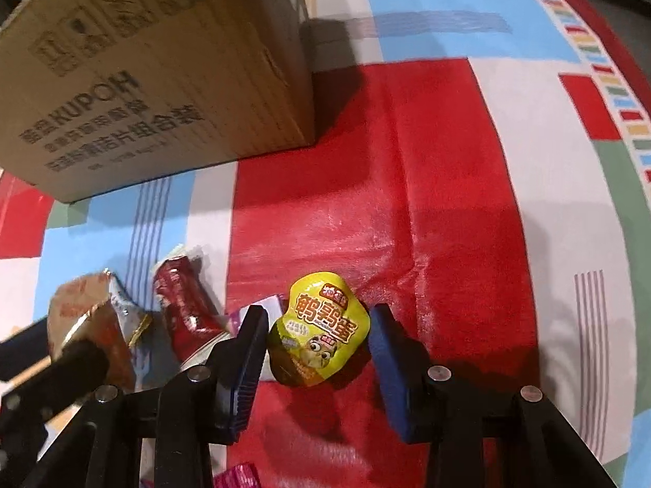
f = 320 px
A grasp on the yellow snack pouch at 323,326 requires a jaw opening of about 31 mm.
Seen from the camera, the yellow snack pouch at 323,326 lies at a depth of 114 mm.
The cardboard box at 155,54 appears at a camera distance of 103 mm.
